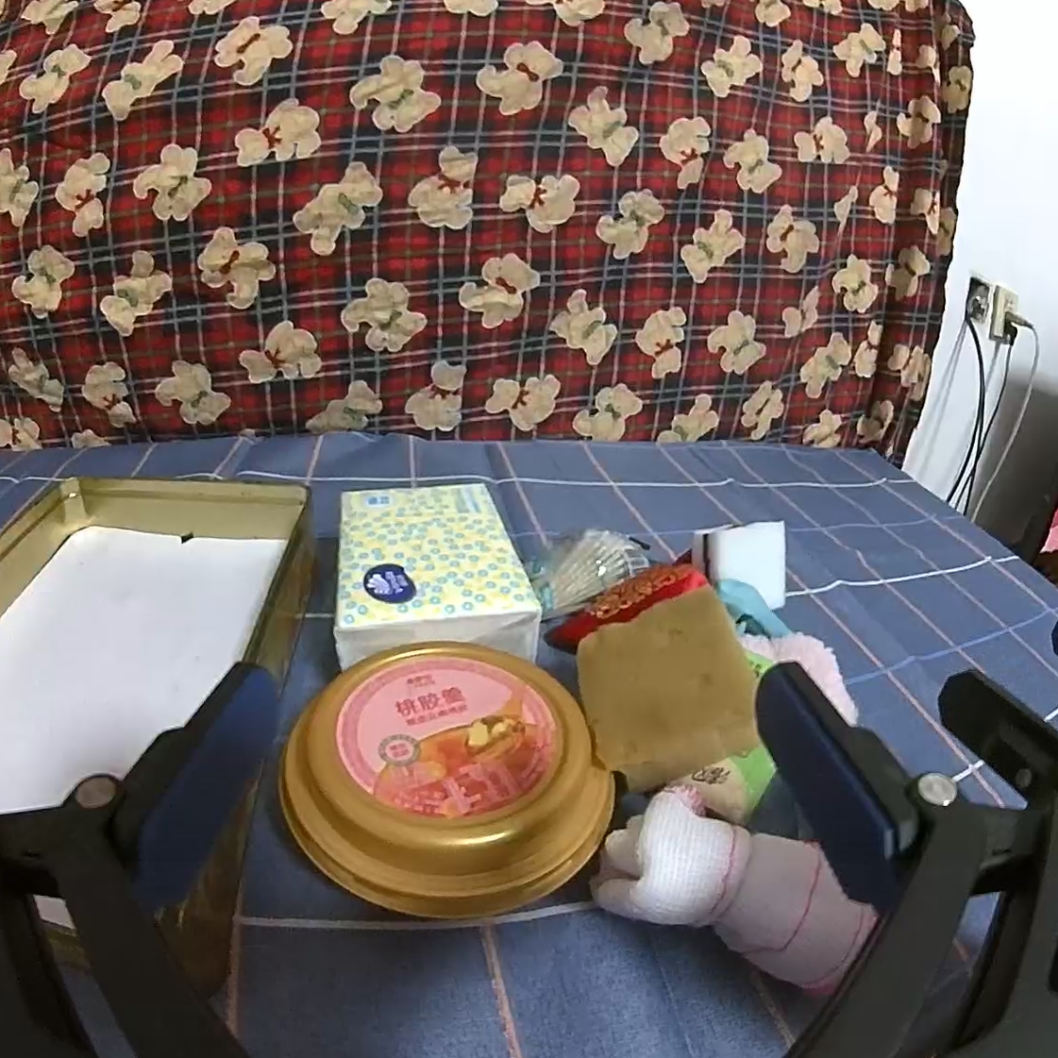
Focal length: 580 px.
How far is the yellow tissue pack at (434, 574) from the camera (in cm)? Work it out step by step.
Real size ≈ 8.9 cm
Edge pixels: (338, 578), (524, 571)
Apparent size = √((524 - 338)² + (578 - 571)²) = 186 px
Distance from the camera = focal length · real size / apparent size = 580 · 8.9 / 186 = 27.8 cm
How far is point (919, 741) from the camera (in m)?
0.244
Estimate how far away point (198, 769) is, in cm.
7.5
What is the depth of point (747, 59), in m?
0.446
